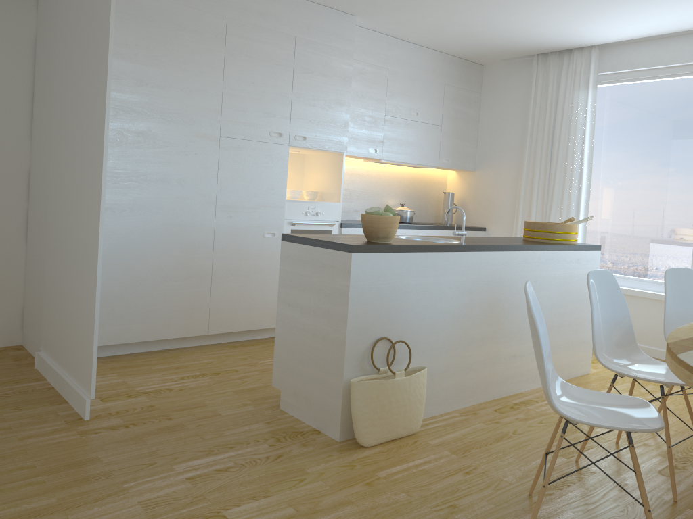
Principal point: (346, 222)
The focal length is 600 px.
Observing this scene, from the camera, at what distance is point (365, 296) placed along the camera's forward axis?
2.91 meters

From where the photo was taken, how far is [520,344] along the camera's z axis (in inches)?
150

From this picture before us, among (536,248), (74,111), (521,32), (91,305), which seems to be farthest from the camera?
(521,32)

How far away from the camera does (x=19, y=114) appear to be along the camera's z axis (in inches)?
159

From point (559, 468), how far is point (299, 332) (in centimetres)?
140

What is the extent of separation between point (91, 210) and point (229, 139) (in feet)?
5.04

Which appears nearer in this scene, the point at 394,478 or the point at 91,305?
the point at 394,478

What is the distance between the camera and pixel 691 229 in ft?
16.2

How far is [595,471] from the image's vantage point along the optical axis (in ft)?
8.98

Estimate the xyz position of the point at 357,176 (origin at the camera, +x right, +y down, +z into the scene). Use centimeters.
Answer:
(11, -46, 597)

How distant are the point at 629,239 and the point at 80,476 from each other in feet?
15.5

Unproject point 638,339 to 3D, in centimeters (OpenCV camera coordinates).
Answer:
(252, 102, 516)

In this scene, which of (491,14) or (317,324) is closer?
(317,324)

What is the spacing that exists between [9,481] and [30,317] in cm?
191

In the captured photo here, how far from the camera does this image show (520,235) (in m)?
6.00

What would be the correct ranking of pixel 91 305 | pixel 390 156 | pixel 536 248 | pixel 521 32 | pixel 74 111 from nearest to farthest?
pixel 91 305, pixel 74 111, pixel 536 248, pixel 521 32, pixel 390 156

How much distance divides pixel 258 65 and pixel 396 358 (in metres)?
2.52

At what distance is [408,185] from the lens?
6.45m

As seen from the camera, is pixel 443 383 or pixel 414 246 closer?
pixel 414 246

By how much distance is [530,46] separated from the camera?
5617 mm

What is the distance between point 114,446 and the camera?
105 inches

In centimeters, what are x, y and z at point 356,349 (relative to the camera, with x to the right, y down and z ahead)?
(5, 62, 290)

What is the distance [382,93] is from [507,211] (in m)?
1.83
